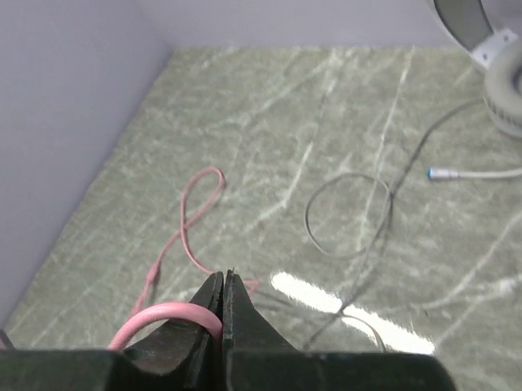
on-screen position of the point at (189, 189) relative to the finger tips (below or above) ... above
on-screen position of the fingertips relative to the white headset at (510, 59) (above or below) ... below
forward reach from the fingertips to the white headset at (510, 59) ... 290 millimeters
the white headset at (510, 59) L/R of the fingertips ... right
